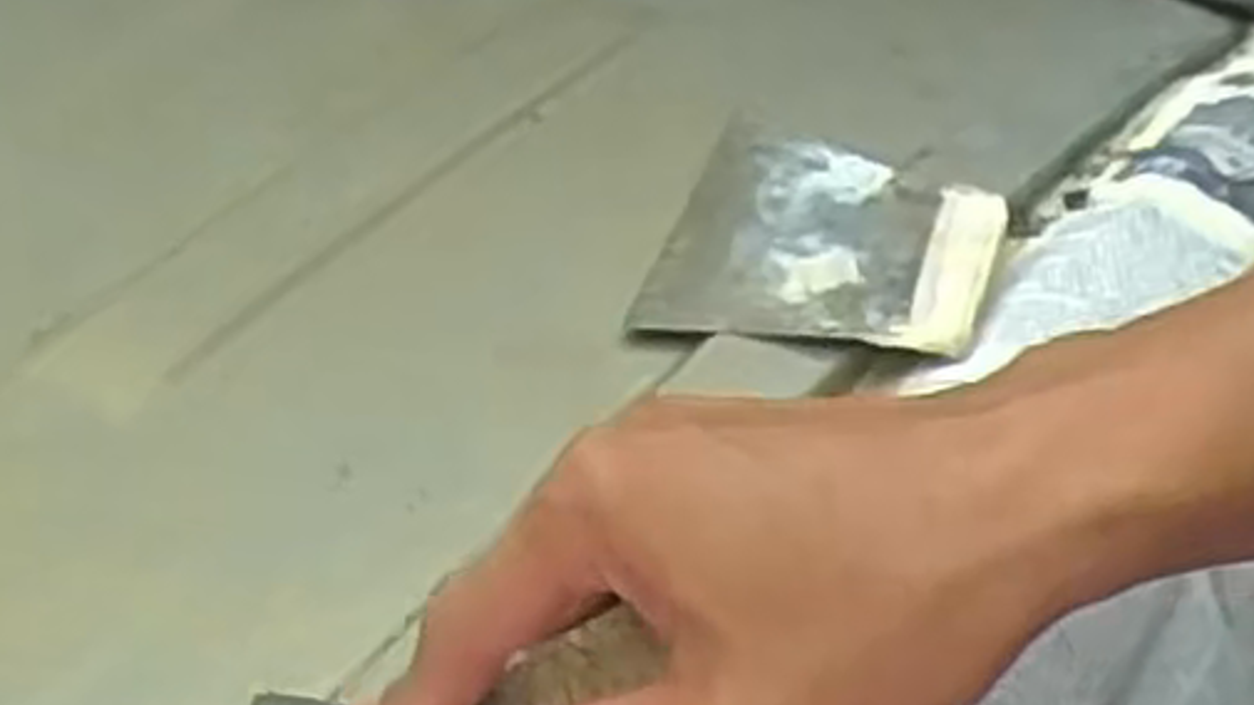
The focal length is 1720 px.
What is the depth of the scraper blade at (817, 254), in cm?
55.6
